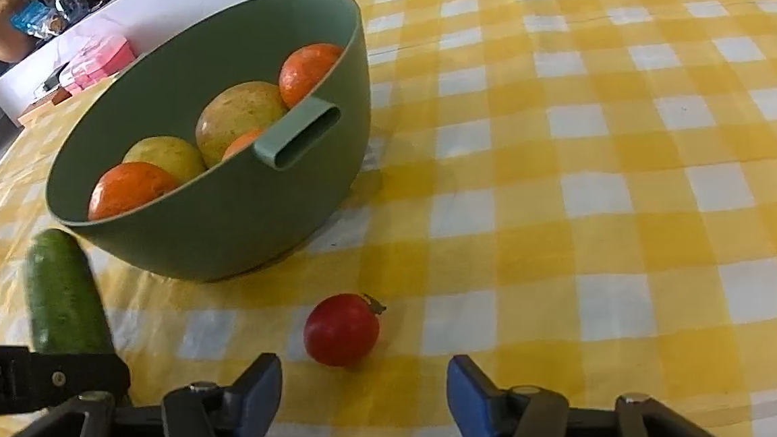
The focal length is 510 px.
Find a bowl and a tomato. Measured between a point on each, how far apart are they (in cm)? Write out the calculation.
Bowl: pixel (239, 223), depth ≈ 20.6 cm
Tomato: pixel (341, 329), depth ≈ 19.2 cm
Gap across the image ≈ 6.0 cm
Depth gap = 20.6 - 19.2 = 1.4 cm
Straight-line distance = √(gap across the image² + depth gap²) = √(6.0² + 1.4²) = 6.2 cm
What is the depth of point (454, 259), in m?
0.22
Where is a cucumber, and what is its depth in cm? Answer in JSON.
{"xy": [60, 294], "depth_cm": 18.7}
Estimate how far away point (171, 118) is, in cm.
32.7
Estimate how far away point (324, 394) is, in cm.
19.8
